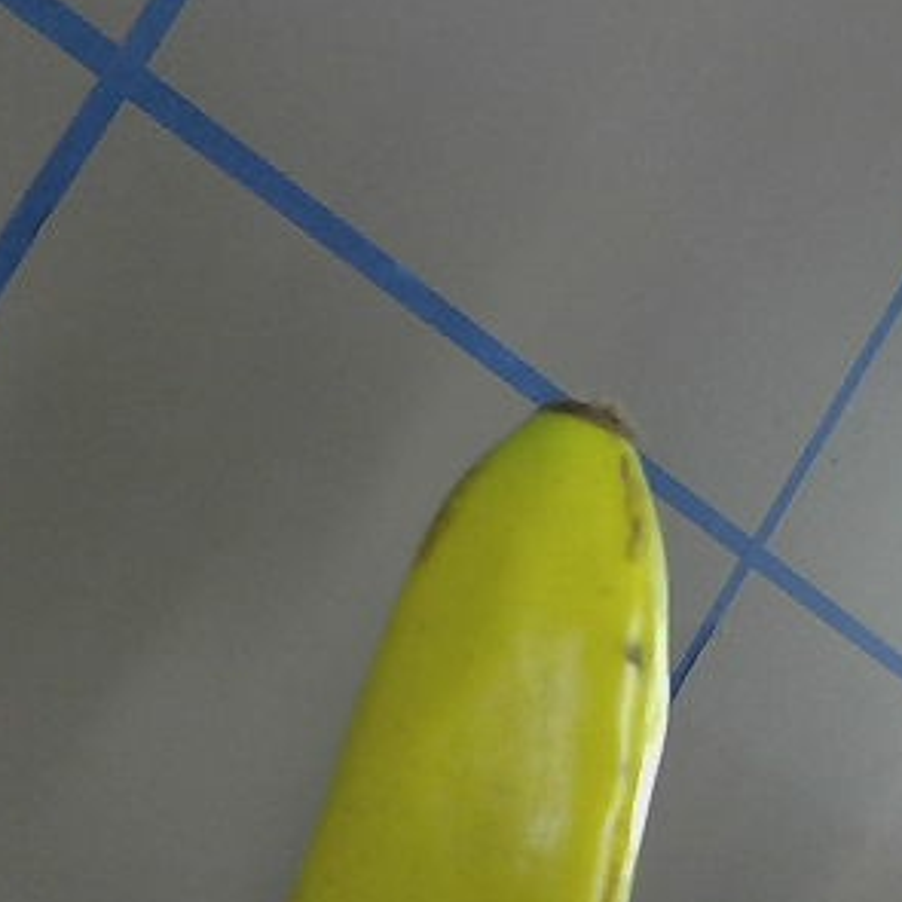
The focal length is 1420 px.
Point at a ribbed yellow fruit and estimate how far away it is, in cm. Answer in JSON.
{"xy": [463, 891], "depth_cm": 14.3}
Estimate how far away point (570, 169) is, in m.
0.492
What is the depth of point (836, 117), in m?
0.571
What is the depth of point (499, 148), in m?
0.470
